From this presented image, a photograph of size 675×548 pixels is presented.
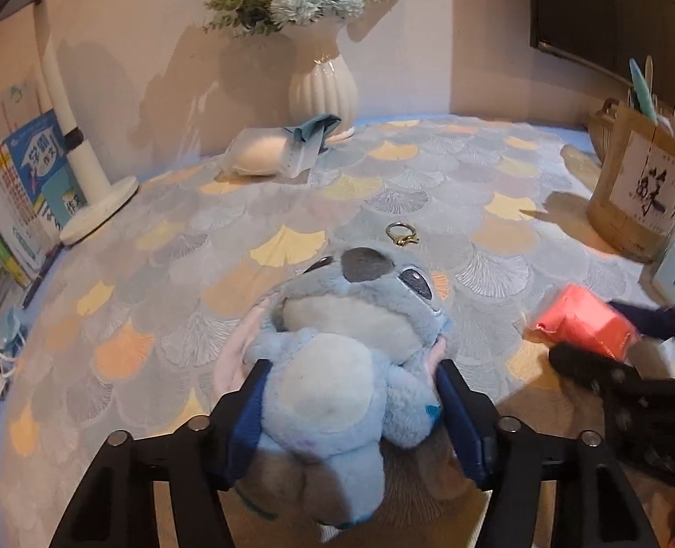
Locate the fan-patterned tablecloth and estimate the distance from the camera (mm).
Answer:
[404, 181], 263 mm

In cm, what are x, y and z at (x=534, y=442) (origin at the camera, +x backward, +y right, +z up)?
(-5.7, 5.2, -4.4)

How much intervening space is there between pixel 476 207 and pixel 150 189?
0.393 meters

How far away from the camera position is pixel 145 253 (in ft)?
0.774

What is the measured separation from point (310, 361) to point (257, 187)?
232mm

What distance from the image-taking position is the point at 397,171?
10.97 inches

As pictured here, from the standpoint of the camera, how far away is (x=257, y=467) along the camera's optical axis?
0.080m

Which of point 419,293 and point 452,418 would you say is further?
point 419,293

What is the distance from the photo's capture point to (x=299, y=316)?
11.4 cm

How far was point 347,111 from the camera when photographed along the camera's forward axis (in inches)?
13.27

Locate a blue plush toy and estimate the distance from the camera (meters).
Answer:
(346, 302), 0.110 meters

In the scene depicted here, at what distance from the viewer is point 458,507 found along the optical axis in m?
0.087

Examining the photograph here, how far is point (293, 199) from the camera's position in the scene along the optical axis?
0.260 m

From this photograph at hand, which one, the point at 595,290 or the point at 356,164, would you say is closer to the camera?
the point at 595,290

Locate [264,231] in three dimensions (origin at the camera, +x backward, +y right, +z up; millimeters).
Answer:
(-231, -57, 33)

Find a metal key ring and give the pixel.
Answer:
(401, 234)

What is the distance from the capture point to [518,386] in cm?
12.1

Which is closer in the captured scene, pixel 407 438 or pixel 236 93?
pixel 407 438

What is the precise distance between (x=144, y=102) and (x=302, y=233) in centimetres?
37.9

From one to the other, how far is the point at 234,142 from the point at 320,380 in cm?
28.3
